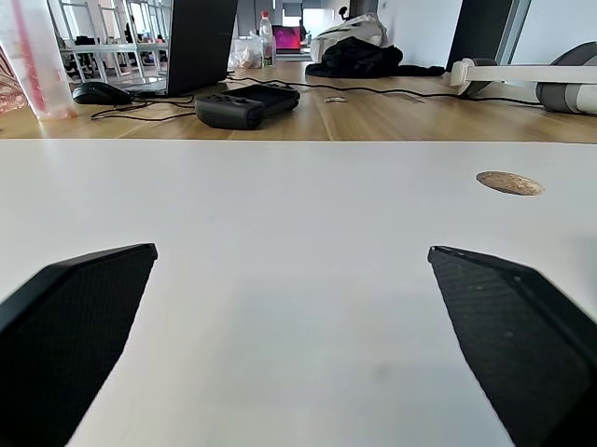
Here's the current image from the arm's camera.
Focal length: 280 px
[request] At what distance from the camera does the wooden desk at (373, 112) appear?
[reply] 0.522 metres
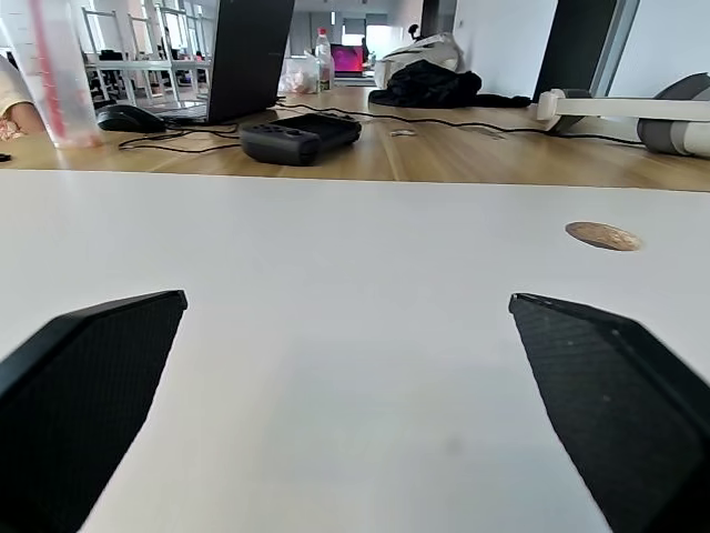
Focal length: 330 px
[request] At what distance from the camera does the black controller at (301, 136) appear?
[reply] 0.406 metres
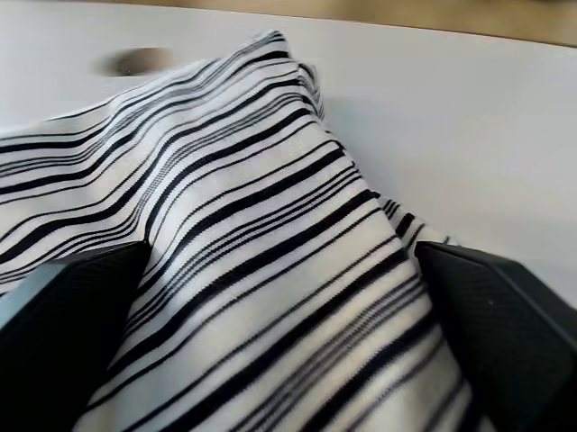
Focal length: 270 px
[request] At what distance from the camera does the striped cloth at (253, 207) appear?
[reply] 0.094 metres
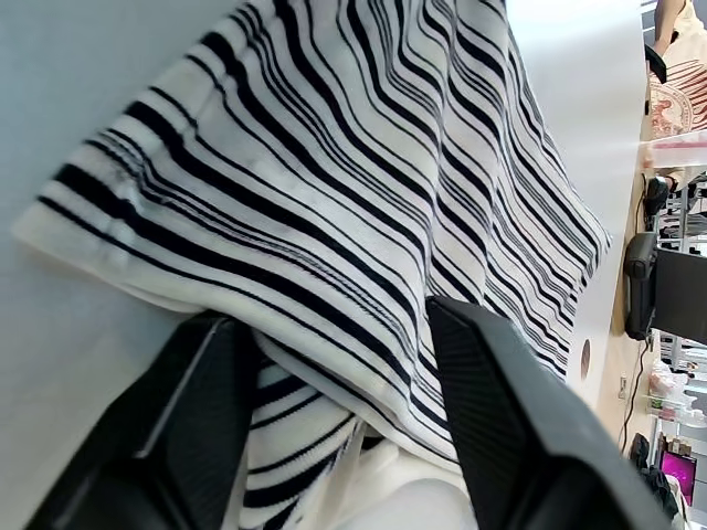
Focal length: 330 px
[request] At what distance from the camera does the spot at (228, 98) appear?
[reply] 0.082 metres
